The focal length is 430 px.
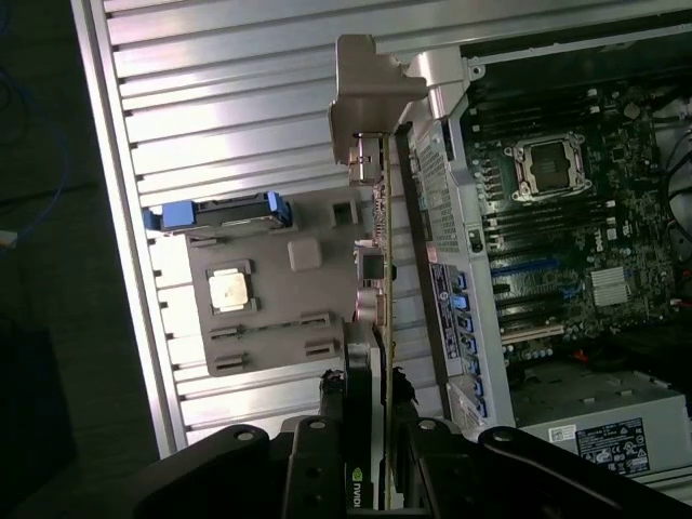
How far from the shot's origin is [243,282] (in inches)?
20.08

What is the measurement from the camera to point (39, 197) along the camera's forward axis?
1.367 metres

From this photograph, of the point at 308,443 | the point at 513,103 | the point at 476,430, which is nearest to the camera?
the point at 308,443

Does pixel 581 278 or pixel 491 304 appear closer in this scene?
pixel 491 304

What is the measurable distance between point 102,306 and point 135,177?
3.382ft

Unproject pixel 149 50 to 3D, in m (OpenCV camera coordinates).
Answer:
(-0.243, -0.266, 0.524)

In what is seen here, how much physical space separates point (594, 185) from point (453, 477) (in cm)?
54.6

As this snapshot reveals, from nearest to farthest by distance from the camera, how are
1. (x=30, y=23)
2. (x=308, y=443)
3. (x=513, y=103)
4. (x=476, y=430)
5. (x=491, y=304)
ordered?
(x=308, y=443)
(x=491, y=304)
(x=476, y=430)
(x=513, y=103)
(x=30, y=23)

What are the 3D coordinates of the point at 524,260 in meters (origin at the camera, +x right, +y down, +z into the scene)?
(0.222, -0.005, 0.524)

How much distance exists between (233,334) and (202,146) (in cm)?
23.6

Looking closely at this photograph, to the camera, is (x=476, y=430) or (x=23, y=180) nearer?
(x=476, y=430)

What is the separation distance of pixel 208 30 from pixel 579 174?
492 millimetres

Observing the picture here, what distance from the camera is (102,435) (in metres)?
1.393

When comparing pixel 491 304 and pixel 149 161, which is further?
pixel 149 161

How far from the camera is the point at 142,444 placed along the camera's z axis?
1.396 metres

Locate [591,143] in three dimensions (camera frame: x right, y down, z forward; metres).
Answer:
(0.306, -0.150, 0.523)

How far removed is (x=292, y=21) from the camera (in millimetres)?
523

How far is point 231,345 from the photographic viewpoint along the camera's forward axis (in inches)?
20.61

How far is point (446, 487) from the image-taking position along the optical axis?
0.079m

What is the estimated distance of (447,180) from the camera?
39.4 centimetres

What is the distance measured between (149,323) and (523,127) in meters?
0.524

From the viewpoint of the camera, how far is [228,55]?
0.524 m

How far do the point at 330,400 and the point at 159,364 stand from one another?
47.5 cm
